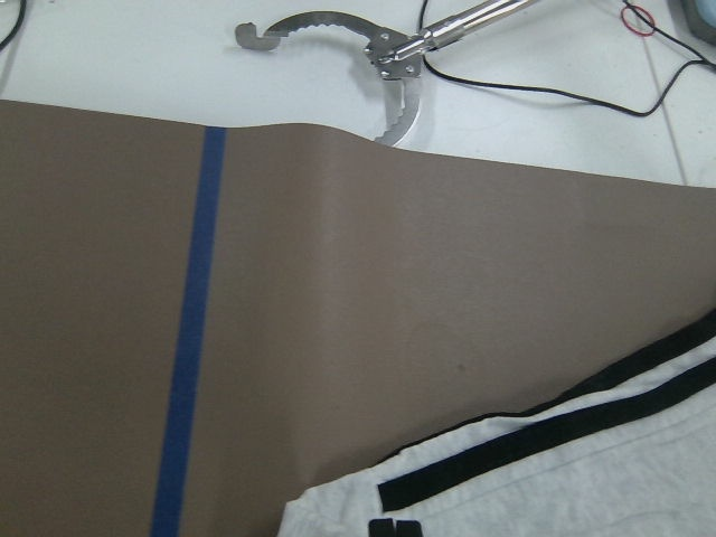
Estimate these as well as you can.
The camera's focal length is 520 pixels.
Between the point at 651,126 and the point at 612,487, the one more in the foreground is the point at 612,487.
The camera is separated from the point at 393,487 by 20.3 cm.
For the point at 321,78 versus the point at 135,497, the deeper object is the point at 321,78.
The distance between the lens and the point at 680,159 is 48.4 cm.
A straight line from the point at 612,487 to the point at 680,159 would be 37.0 cm long.
The point at 78,244 appears at a camera distance of 22.1 cm.
